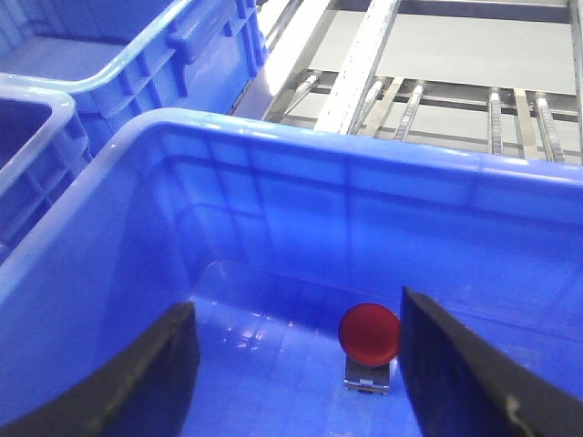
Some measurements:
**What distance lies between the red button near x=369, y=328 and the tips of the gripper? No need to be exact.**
roughly 17 centimeters

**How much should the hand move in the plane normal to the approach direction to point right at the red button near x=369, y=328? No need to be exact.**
right 5 centimeters, then down 9 centimeters

